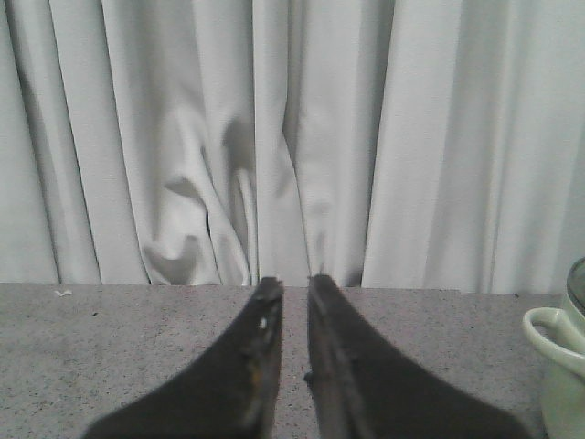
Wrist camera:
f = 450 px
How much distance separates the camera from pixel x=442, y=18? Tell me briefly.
Pixel x=442, y=18 is at a depth of 0.549m.
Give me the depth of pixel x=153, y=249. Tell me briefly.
In this image, the depth of pixel x=153, y=249 is roughly 0.641m.
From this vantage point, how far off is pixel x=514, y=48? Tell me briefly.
Pixel x=514, y=48 is at a depth of 0.584m.
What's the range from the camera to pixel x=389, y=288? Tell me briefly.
The distance between the lens and pixel x=389, y=288 is 0.656m.
